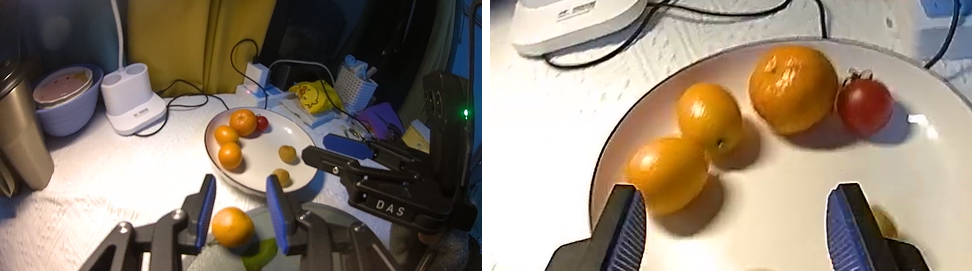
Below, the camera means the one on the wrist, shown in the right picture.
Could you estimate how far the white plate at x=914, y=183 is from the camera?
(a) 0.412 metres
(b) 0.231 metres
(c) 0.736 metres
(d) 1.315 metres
b

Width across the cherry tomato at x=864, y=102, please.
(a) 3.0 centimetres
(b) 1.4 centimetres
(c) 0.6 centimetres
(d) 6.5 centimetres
a

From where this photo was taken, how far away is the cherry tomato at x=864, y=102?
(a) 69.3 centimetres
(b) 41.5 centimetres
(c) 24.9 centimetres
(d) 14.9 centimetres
c

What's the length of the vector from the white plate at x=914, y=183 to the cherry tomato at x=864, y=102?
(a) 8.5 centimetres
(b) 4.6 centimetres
b

